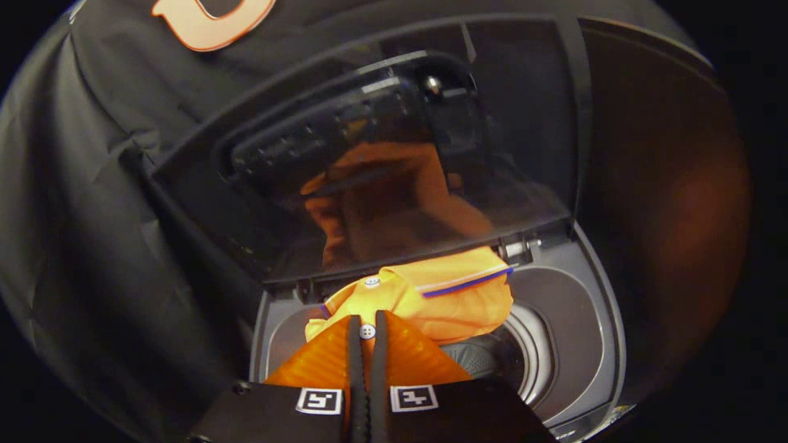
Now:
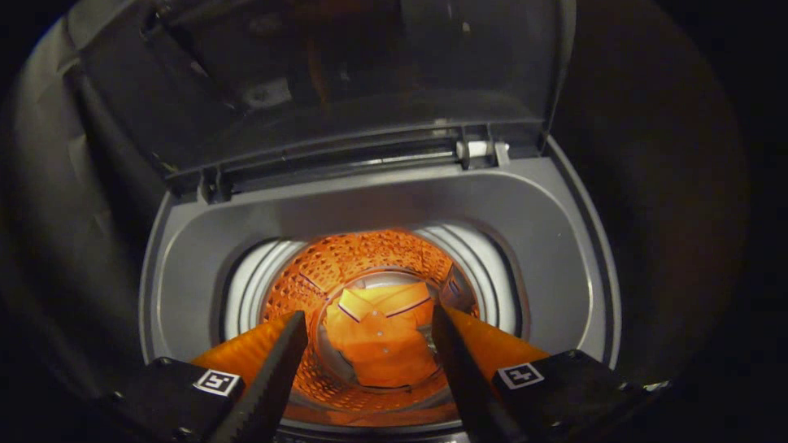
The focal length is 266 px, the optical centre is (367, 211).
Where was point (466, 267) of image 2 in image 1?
[515, 334]
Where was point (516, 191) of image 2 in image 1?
[549, 278]
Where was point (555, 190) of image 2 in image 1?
[579, 273]
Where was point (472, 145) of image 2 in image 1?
[510, 248]
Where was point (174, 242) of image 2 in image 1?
[277, 331]
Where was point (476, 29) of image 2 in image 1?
[504, 155]
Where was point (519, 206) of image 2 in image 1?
[552, 288]
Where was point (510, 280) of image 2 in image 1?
[549, 341]
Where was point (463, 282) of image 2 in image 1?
[514, 345]
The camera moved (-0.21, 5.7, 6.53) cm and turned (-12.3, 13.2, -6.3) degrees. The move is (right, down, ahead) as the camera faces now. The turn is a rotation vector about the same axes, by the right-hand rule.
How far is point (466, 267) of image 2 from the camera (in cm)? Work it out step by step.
Same point in image 1: (515, 334)
Lens distortion: too large to triangulate
Estimated depth ≈ 23.7 cm
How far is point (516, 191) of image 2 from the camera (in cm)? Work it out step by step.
Same point in image 1: (549, 278)
Lens distortion: too large to triangulate
Estimated depth ≈ 18.3 cm
